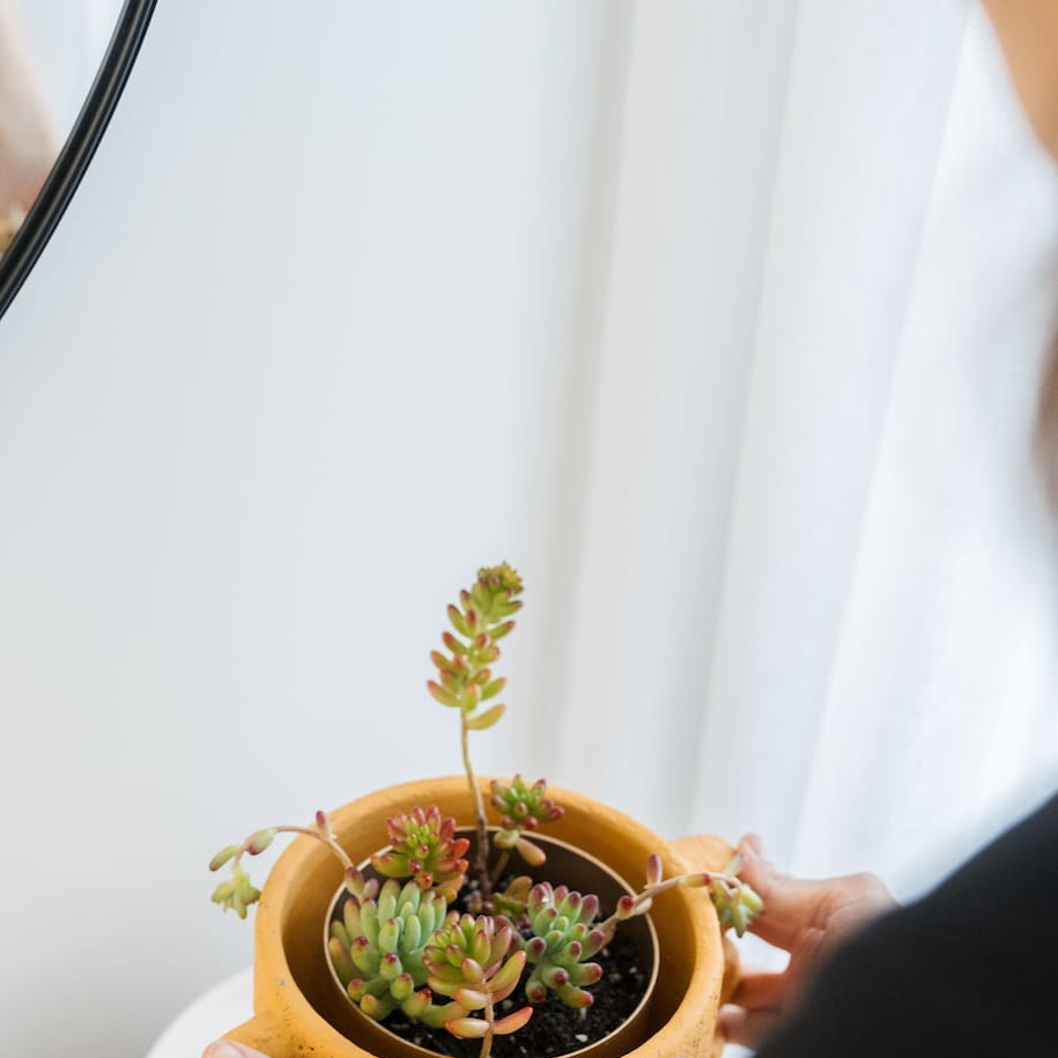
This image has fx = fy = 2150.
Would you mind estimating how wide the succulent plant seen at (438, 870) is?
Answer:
approx. 20.9 cm
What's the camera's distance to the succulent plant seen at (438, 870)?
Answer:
approx. 83.3 cm
